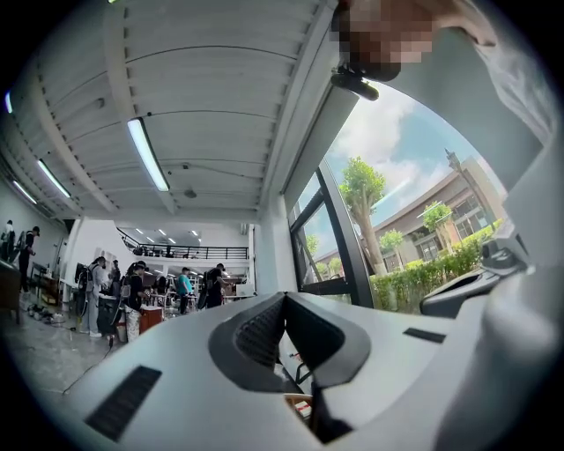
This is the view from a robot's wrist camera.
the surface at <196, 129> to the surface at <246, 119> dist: 0.63 m
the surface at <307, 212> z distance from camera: 1.47 m
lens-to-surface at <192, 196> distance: 1.82 m
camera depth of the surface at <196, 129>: 1.25 m
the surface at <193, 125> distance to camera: 1.20 m
